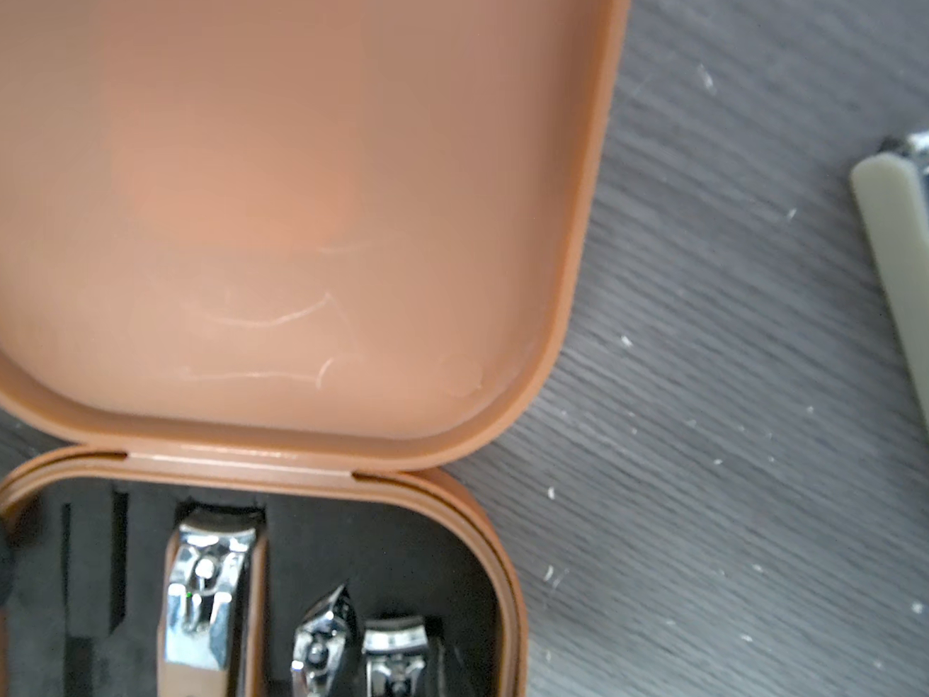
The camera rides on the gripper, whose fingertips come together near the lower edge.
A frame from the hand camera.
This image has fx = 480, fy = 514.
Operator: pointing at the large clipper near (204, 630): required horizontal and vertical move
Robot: Left by 0.038 m; up by 0.014 m
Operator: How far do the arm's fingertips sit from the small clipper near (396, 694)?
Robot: Around 0.010 m
